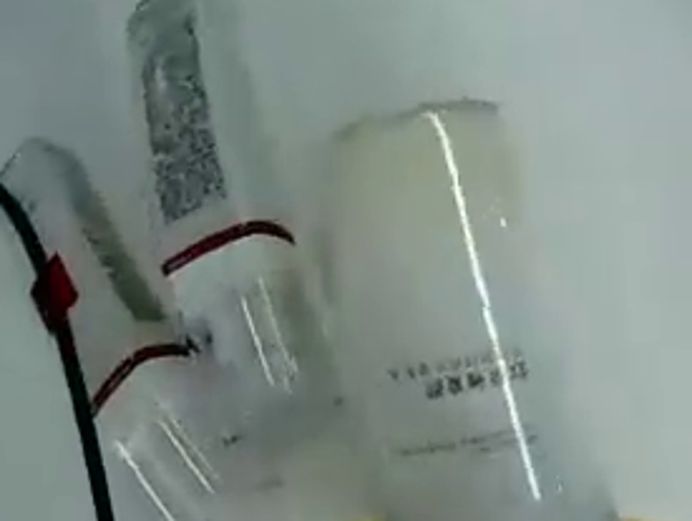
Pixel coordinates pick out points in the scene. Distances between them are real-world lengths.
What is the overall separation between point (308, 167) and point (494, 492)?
0.308 feet

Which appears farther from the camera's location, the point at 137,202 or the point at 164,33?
the point at 137,202

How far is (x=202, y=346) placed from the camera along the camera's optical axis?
11.5cm

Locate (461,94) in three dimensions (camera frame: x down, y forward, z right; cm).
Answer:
(-4.4, 13.4, 2.9)

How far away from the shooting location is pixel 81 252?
0.12m

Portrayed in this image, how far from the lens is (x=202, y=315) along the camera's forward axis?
0.11 m

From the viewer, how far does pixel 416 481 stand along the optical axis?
8.6 cm

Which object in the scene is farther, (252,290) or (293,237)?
(293,237)

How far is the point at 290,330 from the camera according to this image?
111mm

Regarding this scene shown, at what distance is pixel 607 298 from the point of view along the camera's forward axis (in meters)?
0.12

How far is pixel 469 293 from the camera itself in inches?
3.47

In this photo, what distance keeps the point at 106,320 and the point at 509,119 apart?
112 mm

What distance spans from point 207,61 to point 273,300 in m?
0.06

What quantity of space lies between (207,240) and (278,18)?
0.261ft

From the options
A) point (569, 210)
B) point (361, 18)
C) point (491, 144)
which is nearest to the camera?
point (491, 144)

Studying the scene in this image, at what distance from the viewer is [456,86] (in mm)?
135

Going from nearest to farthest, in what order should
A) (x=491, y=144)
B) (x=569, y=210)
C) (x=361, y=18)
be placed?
(x=491, y=144) < (x=569, y=210) < (x=361, y=18)

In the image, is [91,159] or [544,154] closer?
[544,154]

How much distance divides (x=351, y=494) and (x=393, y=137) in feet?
0.28

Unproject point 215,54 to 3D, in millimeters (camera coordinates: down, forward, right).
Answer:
(-51, 125, -35)

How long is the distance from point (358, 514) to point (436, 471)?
0.159ft

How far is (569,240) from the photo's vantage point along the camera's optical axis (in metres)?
0.12

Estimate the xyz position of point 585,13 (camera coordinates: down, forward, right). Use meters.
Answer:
(-0.072, 0.129, 0.063)
